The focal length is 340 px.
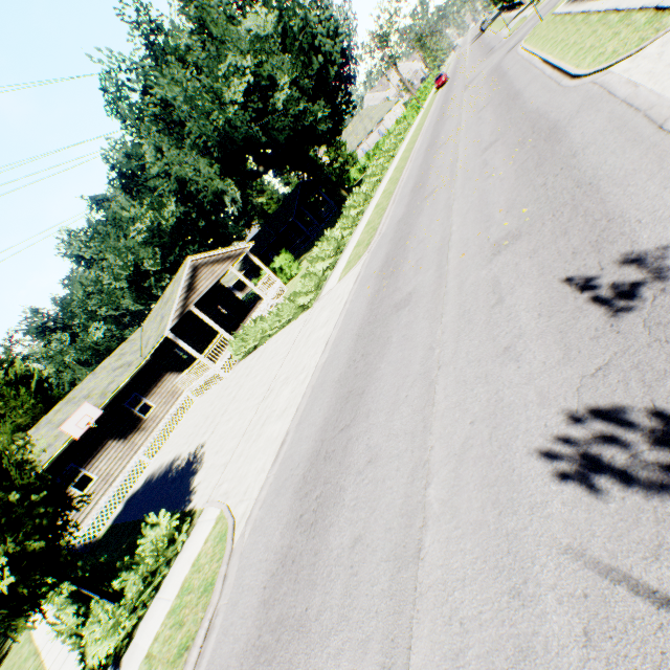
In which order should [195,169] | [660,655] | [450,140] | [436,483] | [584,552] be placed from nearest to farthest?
[660,655] → [584,552] → [436,483] → [450,140] → [195,169]

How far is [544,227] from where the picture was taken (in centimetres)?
652

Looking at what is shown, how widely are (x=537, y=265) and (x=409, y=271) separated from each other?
4.58 metres

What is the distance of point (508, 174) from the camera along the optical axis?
31.6 feet

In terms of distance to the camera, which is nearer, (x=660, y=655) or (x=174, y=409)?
(x=660, y=655)

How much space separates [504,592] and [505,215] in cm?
769

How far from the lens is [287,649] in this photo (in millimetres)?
4453

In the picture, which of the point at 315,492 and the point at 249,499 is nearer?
the point at 315,492

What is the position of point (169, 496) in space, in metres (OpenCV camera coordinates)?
(-6.60, 6.43, 13.33)

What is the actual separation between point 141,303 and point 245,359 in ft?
112

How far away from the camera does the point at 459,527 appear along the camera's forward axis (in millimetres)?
3828

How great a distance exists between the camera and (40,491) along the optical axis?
7969mm

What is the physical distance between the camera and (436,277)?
8.63m

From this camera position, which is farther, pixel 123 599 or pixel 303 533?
pixel 123 599

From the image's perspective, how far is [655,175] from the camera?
5.23 m

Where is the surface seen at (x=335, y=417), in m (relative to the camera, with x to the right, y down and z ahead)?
(0.01, 1.87, 7.63)

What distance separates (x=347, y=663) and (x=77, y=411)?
20.1 metres

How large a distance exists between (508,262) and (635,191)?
2.07m

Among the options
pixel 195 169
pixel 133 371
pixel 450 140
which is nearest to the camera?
pixel 450 140

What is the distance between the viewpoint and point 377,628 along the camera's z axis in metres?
3.75

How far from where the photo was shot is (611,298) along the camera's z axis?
14.2 feet

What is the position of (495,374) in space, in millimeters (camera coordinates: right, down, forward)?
(2374, 580, 4949)

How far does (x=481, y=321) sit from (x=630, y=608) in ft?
13.9
